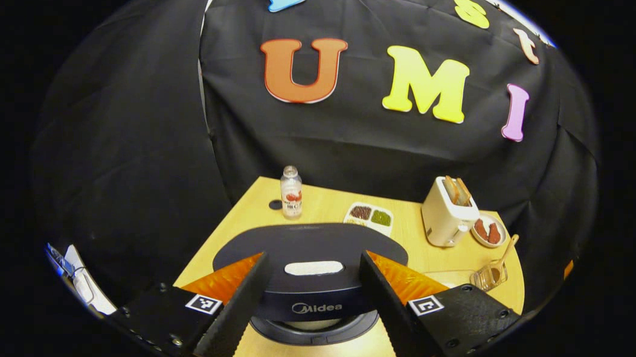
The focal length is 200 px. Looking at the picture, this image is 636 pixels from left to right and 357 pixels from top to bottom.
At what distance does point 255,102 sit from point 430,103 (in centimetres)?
65.4

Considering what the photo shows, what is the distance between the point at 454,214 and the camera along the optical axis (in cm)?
41.2

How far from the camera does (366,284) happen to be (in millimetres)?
119

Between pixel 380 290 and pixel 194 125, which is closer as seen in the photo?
pixel 380 290

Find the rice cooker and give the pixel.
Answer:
(312, 277)

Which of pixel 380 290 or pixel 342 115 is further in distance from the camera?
pixel 342 115

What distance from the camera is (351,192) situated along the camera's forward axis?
32.21 inches

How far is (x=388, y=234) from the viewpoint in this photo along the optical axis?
1.689ft

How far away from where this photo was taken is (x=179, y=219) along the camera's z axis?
0.707 metres

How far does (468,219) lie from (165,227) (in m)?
1.125

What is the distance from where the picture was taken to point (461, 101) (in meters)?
0.523

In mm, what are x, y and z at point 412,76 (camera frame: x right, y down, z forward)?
(327, -404, 525)

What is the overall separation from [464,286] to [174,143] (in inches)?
34.23

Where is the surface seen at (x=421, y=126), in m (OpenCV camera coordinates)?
(0.384, -0.220, 0.623)

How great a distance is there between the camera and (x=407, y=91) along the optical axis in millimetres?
561

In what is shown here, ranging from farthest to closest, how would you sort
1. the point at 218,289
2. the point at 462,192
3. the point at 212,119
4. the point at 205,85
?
1. the point at 212,119
2. the point at 205,85
3. the point at 462,192
4. the point at 218,289

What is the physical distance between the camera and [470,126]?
0.553m

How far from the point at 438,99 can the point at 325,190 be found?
589 mm
